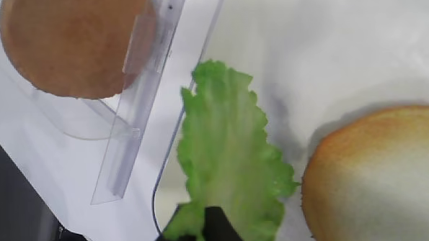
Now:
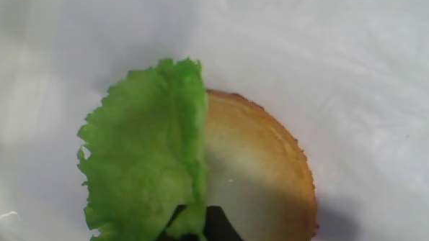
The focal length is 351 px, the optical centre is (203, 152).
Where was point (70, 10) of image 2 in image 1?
[293, 22]
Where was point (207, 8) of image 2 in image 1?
out of view
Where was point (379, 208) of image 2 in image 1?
out of view
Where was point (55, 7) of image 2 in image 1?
[278, 20]
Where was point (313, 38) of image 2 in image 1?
out of view
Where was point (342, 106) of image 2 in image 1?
out of view
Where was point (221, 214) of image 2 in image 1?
on the gripper
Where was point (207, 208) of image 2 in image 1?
on the gripper
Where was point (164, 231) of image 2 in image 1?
on the gripper
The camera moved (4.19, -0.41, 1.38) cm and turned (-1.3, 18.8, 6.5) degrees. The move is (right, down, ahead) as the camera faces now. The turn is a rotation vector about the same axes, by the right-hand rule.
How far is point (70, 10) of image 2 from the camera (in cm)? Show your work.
In image 1: (293, 22)
Lens distortion: small
Corrected for the turn = (293, 22) rotated by (1.3, -18.8, -6.5) degrees = (161, 13)
Shift in x = 161 − 70 = 91 px
Pixels from centre = 161 − 203 = -42 px
Depth = (focal length × move right − pixels from centre × move ahead) ÷ shift = (351 × 4.19 − (-42) × 1.38) ÷ 91 = (1470.69 − (-57.96)) ÷ 91 = 1528.65 ÷ 91 = 16.8 cm
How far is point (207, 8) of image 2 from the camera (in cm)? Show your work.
In image 1: out of view, so can't triangulate
Depth ≈ 14.9 cm
